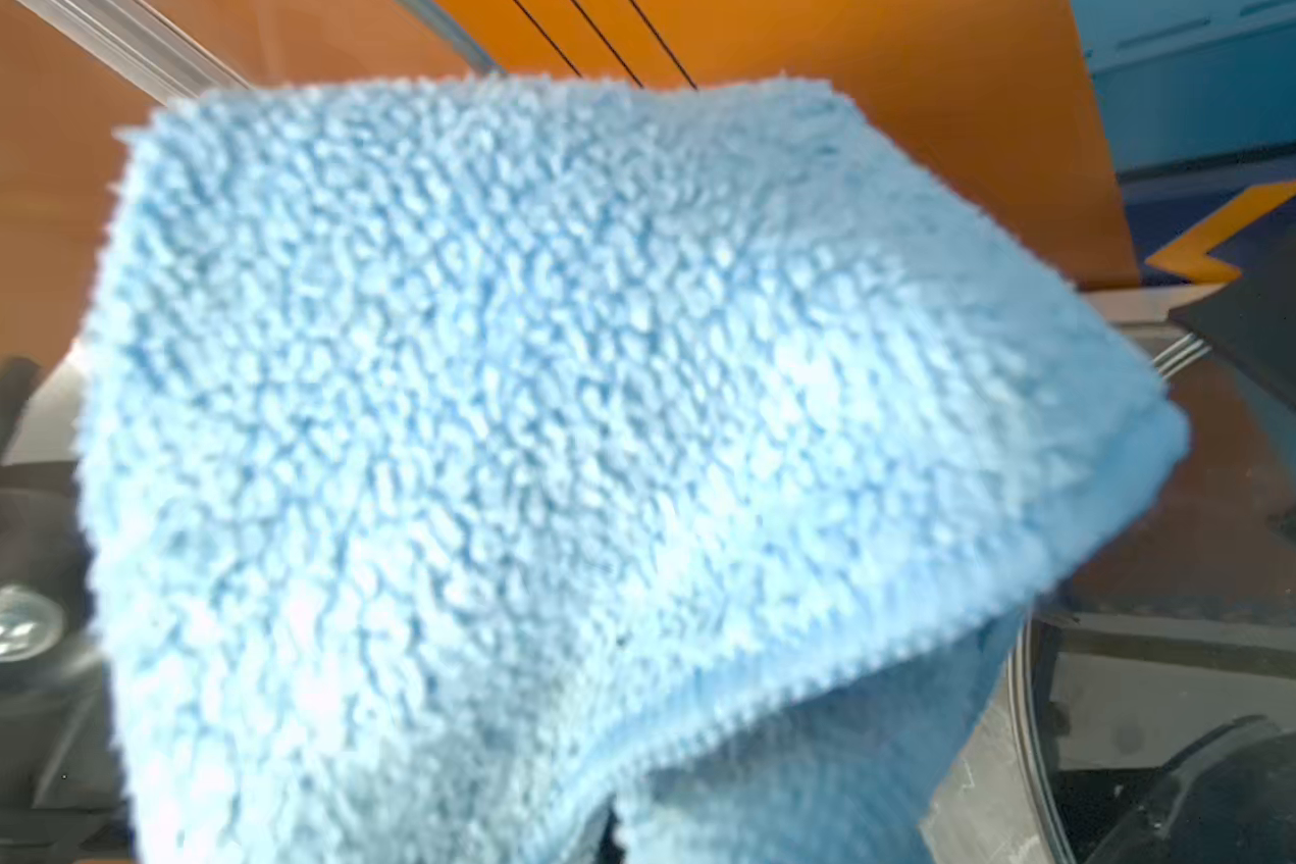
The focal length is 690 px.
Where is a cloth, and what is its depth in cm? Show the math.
Position in the image: (583, 414)
Edge pixels: (88, 540), (1108, 540)
Size in pixels = 1108 - 88 = 1020 px
Real size: about 8.3 cm
Depth = focal length * real size / size in pixels = 690 * 8.3 / 1020 = 5.6 cm
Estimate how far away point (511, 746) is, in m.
0.06
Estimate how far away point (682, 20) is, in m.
0.39
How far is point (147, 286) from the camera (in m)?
0.05
